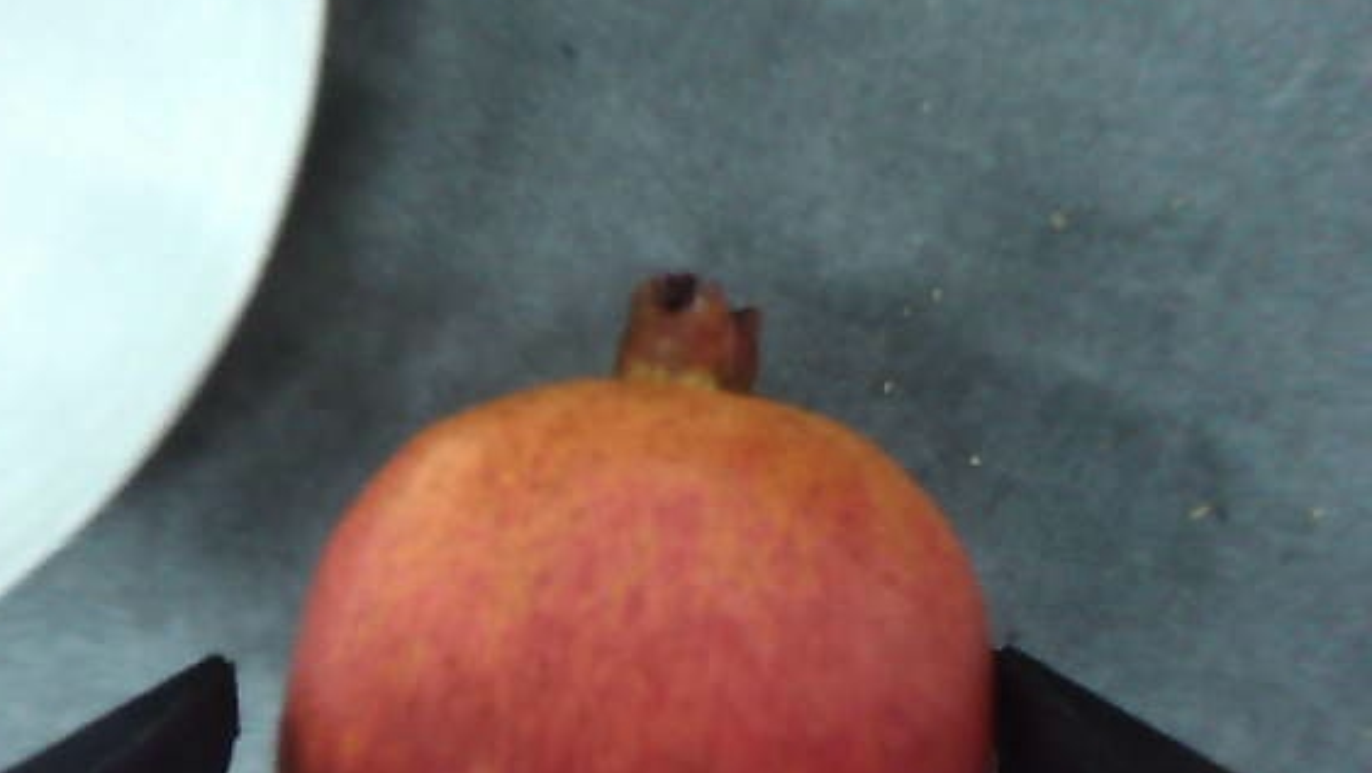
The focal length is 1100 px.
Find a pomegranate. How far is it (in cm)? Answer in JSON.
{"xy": [637, 735], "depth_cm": 8.8}
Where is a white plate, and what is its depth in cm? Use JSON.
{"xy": [69, 32], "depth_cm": 16.1}
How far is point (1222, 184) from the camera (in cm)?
15.4
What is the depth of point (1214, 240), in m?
0.155
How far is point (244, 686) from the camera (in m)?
0.164
